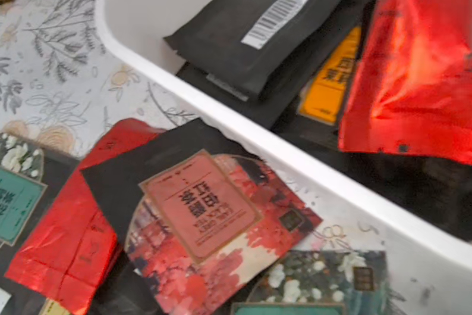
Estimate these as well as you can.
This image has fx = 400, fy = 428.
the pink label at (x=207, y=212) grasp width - 3cm
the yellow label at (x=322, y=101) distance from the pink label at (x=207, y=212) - 7cm
